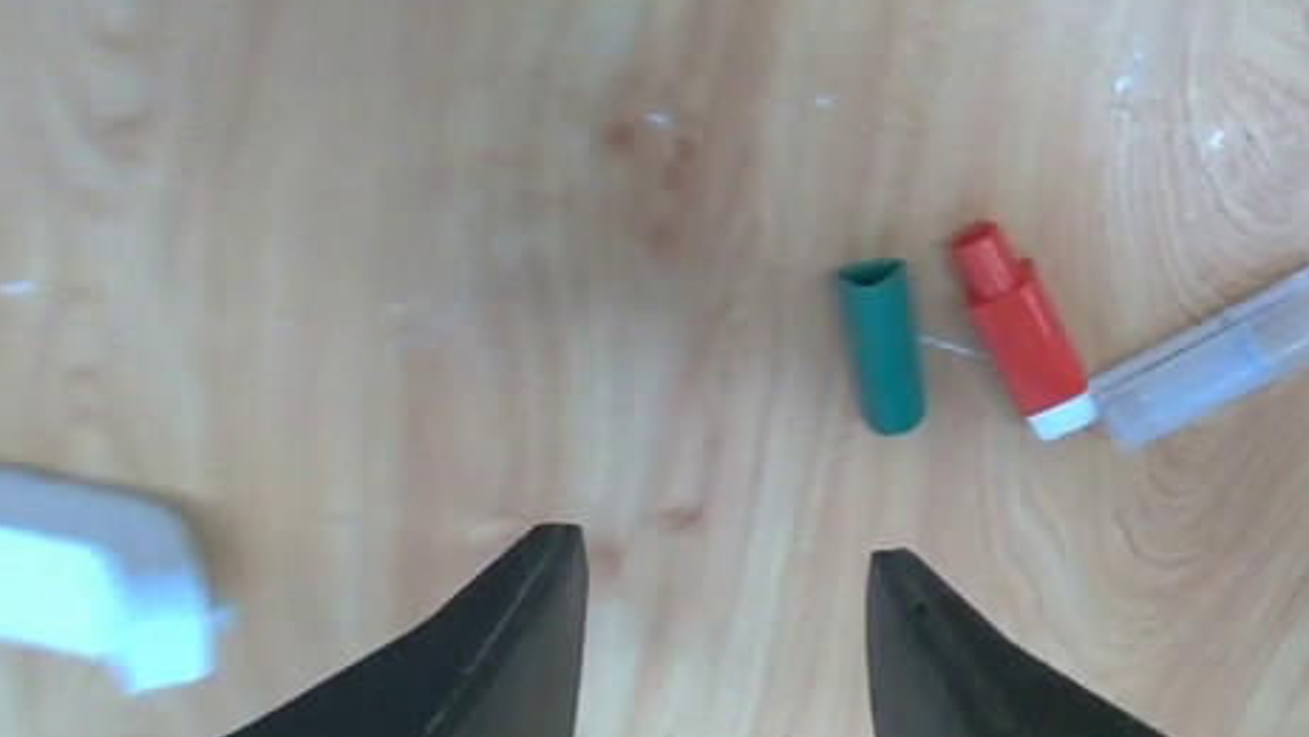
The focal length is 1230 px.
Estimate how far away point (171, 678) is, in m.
0.25
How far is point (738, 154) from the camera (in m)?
0.21
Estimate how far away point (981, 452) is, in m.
0.23
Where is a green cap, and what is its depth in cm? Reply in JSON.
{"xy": [874, 282], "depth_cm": 21.6}
